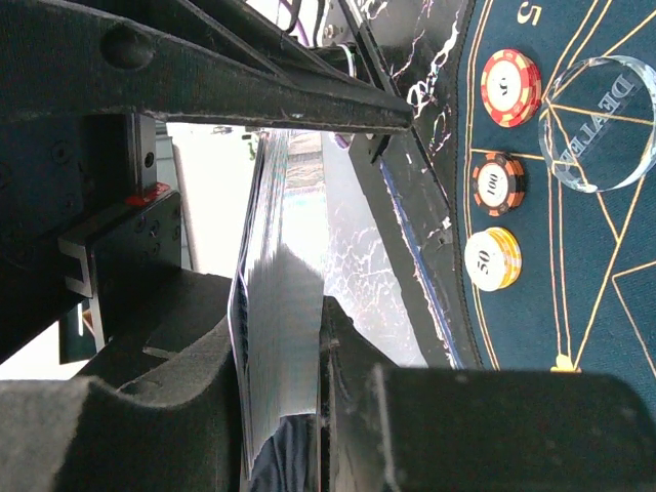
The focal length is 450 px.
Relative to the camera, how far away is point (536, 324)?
0.282 metres

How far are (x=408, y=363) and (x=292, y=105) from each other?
406 mm

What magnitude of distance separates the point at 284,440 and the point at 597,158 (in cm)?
104.3

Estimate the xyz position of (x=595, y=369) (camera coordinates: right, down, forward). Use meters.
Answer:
(0.146, 0.067, 0.245)

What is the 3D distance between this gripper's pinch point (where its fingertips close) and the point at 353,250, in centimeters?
43.6

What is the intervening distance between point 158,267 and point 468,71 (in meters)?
0.244

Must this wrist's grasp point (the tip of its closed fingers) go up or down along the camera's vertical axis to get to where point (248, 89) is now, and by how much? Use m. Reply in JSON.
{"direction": "up", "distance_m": 0.055}

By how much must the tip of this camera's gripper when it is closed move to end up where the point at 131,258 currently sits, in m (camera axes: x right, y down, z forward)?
(-0.057, -0.015, 0.006)

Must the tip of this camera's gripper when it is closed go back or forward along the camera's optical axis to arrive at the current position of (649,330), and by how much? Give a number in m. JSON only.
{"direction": "forward", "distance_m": 0.065}

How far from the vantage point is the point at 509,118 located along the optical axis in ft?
0.877

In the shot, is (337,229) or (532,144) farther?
(337,229)

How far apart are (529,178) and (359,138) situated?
0.860 feet

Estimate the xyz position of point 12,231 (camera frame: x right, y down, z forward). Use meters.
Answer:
(-0.080, -0.004, 0.109)

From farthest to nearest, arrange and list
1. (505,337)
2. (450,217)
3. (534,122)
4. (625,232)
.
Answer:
1. (450,217)
2. (505,337)
3. (534,122)
4. (625,232)

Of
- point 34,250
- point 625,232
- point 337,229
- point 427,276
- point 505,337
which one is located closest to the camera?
point 34,250

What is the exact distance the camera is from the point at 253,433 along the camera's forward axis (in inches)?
4.13

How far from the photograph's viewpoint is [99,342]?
0.512ft

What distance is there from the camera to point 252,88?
0.337ft

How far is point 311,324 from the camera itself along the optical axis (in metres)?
0.106

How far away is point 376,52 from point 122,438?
0.459m

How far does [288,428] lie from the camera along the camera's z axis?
3.553 ft

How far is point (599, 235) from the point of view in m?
0.232

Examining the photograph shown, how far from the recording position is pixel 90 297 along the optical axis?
0.474 ft

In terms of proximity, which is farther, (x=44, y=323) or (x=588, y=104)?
(x=588, y=104)

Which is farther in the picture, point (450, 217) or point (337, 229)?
point (337, 229)

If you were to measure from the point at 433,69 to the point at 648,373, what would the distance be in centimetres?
25.5

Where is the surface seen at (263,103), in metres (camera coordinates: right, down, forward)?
(-0.015, -0.034, 0.106)
